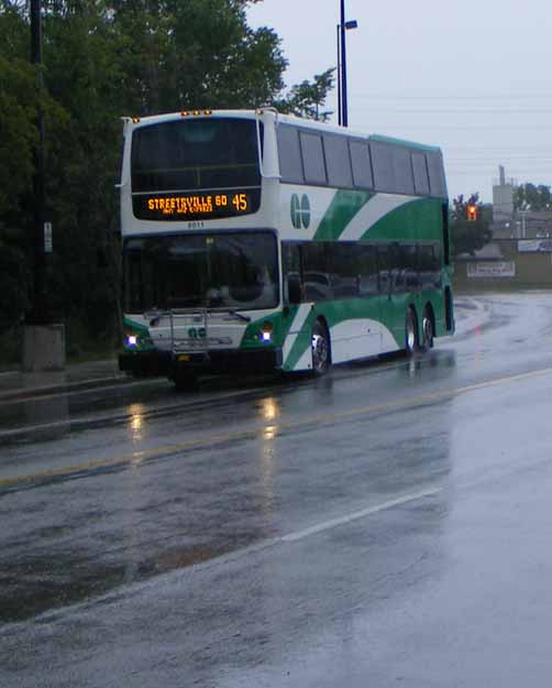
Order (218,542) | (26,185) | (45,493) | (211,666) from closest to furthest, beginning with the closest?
(211,666)
(218,542)
(45,493)
(26,185)

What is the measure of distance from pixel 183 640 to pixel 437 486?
16.7 feet

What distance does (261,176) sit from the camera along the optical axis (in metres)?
22.2

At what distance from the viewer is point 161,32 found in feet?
133

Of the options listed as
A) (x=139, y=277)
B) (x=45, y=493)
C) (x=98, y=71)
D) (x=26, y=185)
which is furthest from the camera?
(x=98, y=71)

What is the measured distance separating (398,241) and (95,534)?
62.0 ft

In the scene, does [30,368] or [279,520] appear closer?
[279,520]

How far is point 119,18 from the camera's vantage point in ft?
136

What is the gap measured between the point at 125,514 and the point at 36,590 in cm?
252

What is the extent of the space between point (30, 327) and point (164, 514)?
53.6ft

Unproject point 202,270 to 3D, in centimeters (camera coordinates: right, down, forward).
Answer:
(-115, -116, 2241)

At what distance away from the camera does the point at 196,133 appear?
882 inches

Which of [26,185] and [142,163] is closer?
[142,163]

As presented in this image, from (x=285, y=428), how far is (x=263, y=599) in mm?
8446

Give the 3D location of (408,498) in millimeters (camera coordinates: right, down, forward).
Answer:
(1079, 1254, 11617)

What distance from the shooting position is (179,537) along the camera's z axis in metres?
10.3

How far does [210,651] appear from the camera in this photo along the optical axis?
724 cm

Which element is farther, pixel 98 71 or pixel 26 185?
pixel 98 71

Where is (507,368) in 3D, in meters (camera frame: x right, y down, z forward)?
(3.97, 0.41, 24.44)

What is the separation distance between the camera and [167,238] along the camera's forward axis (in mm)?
22656

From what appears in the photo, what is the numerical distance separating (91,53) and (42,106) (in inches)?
228

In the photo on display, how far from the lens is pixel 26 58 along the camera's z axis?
30391 mm

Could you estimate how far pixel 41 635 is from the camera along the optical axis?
7.66 metres
